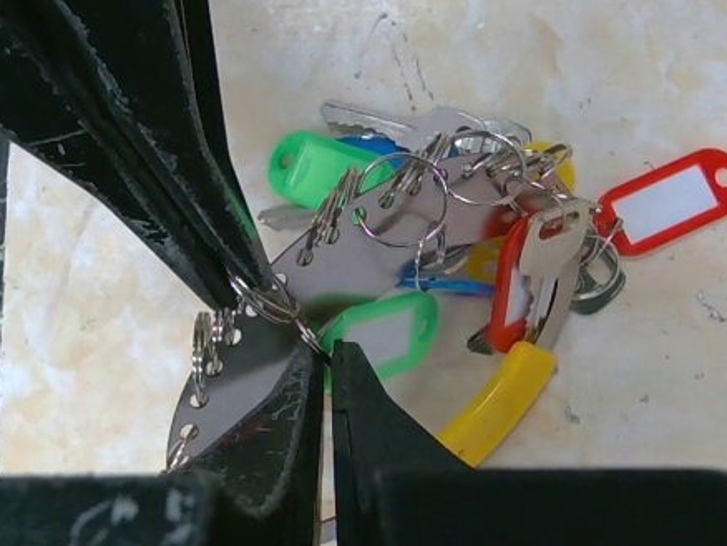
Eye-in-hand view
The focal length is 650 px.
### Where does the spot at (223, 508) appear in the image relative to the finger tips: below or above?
Below.

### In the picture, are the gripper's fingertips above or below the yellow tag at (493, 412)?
Above.

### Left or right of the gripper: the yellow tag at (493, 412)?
Right.

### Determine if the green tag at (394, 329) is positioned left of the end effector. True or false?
False.

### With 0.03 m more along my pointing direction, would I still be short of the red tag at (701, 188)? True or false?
True.

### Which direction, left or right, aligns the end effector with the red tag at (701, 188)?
Right.

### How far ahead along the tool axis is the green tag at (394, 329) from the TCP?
1.8 cm.

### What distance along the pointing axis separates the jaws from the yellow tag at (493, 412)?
1.0 cm.

